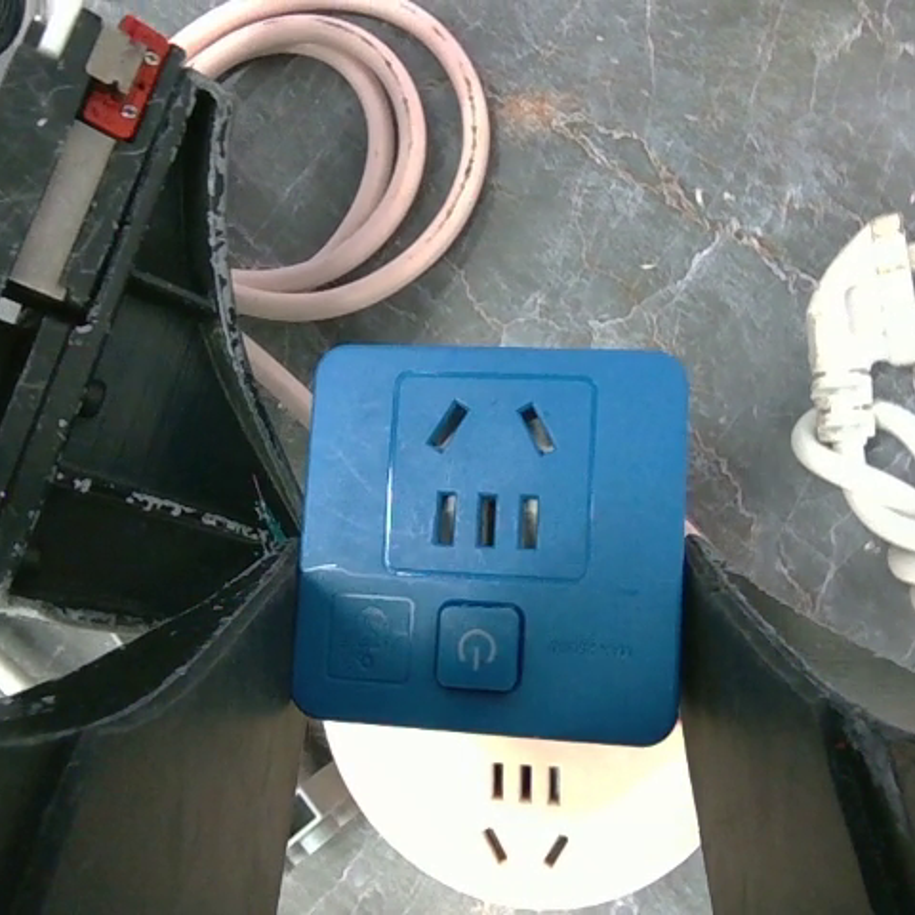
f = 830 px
[request] How wide is the blue square plug adapter from the gripper's point of view?
[reply] 2.2 in
[request] From this vantage point, how far off is the socket at (544, 824)?
[reply] 7.0 in
[request] Please determine how far apart the socket at (544, 824) and the blue square plug adapter at (487, 624) are.
[reply] 3.1 in
